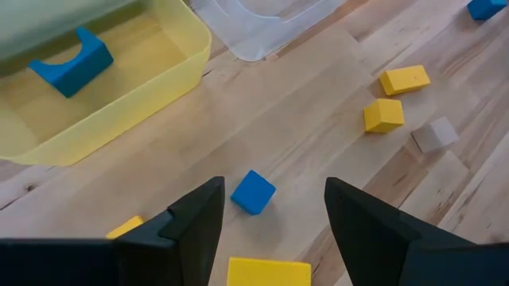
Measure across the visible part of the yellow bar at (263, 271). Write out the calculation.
Actual span ≈ 7.6 cm
Edge pixels: (227, 271), (311, 271)
Span in the image = 311 − 227 = 84 px
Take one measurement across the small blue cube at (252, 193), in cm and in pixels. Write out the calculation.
Actual span ≈ 3.1 cm
Edge pixels: (239, 183), (266, 204)
Span in the image = √((266 − 239)² + (204 − 183)²) = 34 px
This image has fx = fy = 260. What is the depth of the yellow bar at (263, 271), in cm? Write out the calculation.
Distance = focal length × actual span / span in the image = 260 × 7.6 / 84 = 23.5 cm
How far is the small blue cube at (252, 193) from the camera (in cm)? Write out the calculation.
Distance = focal length × actual span / span in the image = 260 × 3.1 / 34 = 23.7 cm
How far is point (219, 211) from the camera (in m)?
0.091
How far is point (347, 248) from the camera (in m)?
0.088
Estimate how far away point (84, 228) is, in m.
0.224
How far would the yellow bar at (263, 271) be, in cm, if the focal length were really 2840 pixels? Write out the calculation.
Distance = focal length × actual span / span in the image = 2840 × 7.6 / 84 = 257.0 cm
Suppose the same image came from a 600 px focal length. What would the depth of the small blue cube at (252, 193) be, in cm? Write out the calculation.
Distance = focal length × actual span / span in the image = 600 × 3.1 / 34 = 54.7 cm
